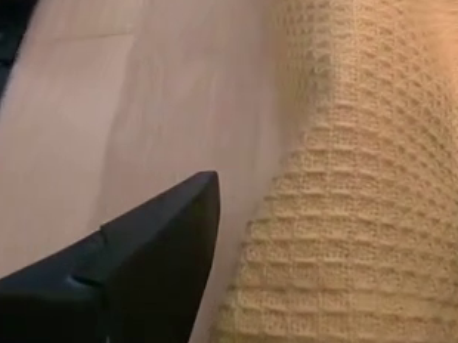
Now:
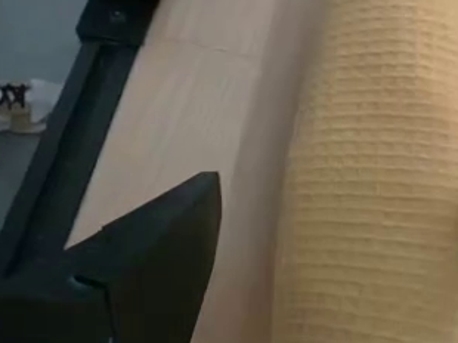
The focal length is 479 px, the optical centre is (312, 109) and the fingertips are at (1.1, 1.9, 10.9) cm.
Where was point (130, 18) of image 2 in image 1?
[7, 34]
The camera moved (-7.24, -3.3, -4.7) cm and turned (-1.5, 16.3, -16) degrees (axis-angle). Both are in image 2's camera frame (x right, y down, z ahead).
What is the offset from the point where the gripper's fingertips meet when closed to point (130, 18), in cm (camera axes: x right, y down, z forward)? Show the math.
Match in image 1: (7, 34)
Lens distortion: small
Without the rotation = (7, 34) rotated by (1.5, -16.3, 16) degrees = (-188, -127)
Shift in x = -188 − 130 = -318 px
Pixels from centre = -188 − 312 = -500 px
Depth = (focal length × move right − pixels from centre × move ahead) ÷ shift = (479 × (-7.24) − (-500) × (-4.7)) ÷ (-318) = (-3467.96 − 2350) ÷ (-318) = -5817.96 ÷ (-318) = 18.3 cm
Right of the camera = (x − centre x) × depth ÷ focal length = (130 − 312) × 18.3 ÷ 479 = -7.0 cm
Down from the camera = (y − centre y) × depth ÷ focal length = (18 − 109) × 18.3 ÷ 479 = -3.5 cm
Offset = (right, down, depth) − fingertips = (-7.0, -3.5, 18.3) − (1.1, 1.9, 10.9) = (-8.1, -5.4, 7.4) cm
Between the fingers? no
